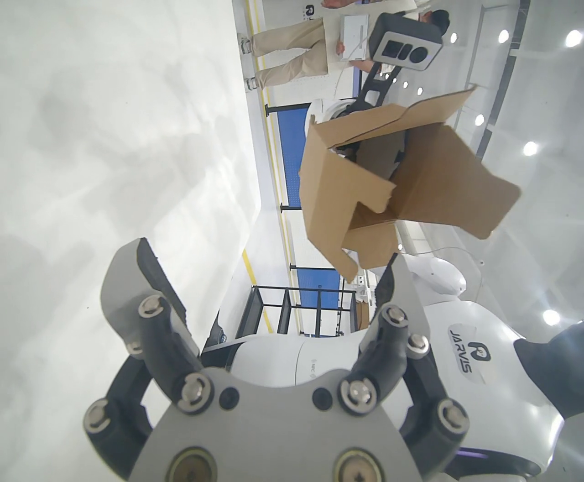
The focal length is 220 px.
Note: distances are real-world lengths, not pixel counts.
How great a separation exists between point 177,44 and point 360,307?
2142 millimetres

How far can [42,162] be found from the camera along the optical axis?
15.2cm

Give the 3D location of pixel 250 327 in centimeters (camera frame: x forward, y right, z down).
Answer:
(217.7, -28.1, 82.5)

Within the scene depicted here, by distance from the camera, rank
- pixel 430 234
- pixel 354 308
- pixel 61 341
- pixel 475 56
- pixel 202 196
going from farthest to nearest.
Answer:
pixel 430 234
pixel 475 56
pixel 354 308
pixel 202 196
pixel 61 341

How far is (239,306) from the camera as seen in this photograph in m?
2.051

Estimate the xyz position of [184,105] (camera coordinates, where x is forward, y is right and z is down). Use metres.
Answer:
(0.320, -0.142, -0.210)

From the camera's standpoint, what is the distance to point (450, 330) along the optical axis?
1.215ft

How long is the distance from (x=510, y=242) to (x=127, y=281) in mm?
4795

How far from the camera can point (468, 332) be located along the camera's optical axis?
1.170ft

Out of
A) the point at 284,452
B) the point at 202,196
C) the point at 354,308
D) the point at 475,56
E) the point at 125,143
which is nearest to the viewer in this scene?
the point at 284,452

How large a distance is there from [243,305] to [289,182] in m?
2.114

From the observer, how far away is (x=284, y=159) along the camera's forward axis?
325.2 cm

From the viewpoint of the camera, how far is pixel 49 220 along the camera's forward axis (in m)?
0.160

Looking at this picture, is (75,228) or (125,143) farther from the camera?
(125,143)

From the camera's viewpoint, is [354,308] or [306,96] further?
[306,96]

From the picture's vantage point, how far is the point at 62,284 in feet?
0.561

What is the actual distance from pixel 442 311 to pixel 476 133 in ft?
16.228

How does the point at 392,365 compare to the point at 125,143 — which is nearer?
the point at 392,365

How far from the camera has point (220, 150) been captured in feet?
1.453

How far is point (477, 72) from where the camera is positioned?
3.276 metres

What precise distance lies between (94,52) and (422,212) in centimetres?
31.9

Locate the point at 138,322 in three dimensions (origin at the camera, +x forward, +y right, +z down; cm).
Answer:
(7.4, -4.9, 2.7)

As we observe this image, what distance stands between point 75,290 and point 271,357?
44.6 centimetres
